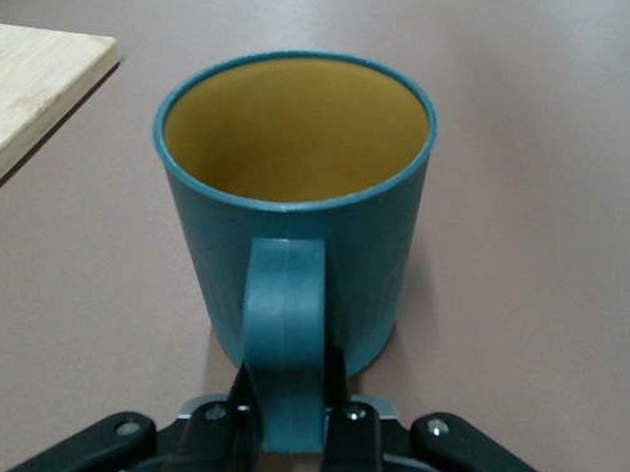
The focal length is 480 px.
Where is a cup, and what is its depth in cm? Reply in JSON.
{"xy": [294, 151], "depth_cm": 18.5}
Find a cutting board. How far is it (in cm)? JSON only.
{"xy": [1, 82], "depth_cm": 29.2}
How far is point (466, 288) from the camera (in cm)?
22.2
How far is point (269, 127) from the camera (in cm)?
17.8
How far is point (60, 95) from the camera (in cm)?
29.2
